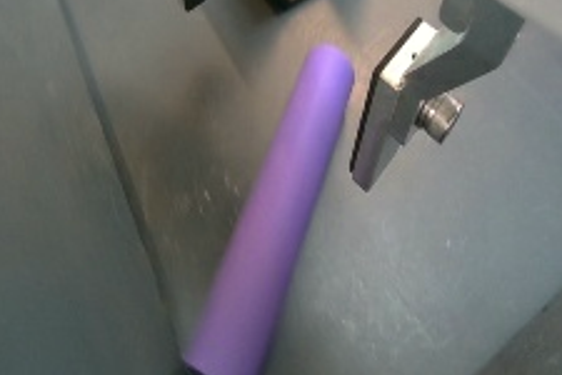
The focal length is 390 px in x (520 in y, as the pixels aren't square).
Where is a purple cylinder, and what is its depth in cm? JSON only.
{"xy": [231, 346], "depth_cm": 16.2}
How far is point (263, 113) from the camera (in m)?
0.252
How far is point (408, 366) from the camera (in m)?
0.186
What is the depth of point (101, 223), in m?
0.195
